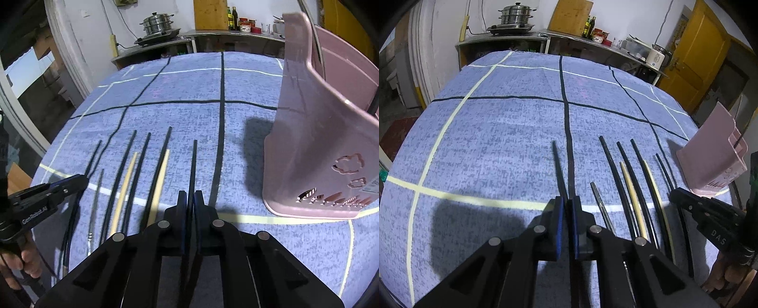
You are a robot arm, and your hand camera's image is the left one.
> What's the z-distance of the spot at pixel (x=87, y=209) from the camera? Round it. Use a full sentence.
The camera is separated from the spot at pixel (x=87, y=209) by 14 cm.
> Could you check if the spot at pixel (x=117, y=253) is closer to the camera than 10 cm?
Yes
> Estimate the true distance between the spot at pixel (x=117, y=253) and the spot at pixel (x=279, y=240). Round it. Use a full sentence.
The spot at pixel (x=117, y=253) and the spot at pixel (x=279, y=240) sit about 12 cm from each other.
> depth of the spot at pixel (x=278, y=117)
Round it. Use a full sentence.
The range from the camera to the spot at pixel (x=278, y=117) is 11 cm.
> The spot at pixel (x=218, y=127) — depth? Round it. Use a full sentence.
From the viewpoint of this photo, the spot at pixel (x=218, y=127) is 17 cm away.
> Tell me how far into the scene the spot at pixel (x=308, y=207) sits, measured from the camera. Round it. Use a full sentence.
Relative to the camera, the spot at pixel (x=308, y=207) sits at a depth of 9 cm.
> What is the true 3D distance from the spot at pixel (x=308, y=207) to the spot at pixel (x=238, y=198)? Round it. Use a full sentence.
The distance separating the spot at pixel (x=308, y=207) and the spot at pixel (x=238, y=198) is roughly 7 cm.
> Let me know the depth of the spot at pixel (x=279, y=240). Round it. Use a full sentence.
The camera sees the spot at pixel (x=279, y=240) at a depth of 9 cm.
